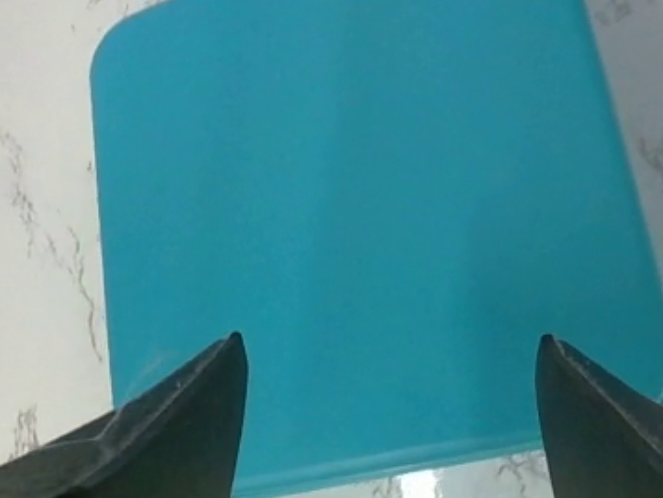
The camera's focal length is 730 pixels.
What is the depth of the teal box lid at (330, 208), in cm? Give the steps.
Physical span ≈ 18.1 cm
Edges: (105, 271), (617, 128)
Span in pixels = √((617 − 105)² + (271 − 128)²) = 532 px
Distance from the camera = focal length × physical span / span in pixels = 730 × 18.1 / 532 = 24.8 cm
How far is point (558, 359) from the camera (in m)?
0.137
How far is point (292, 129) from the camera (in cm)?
24.3
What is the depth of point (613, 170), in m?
0.210
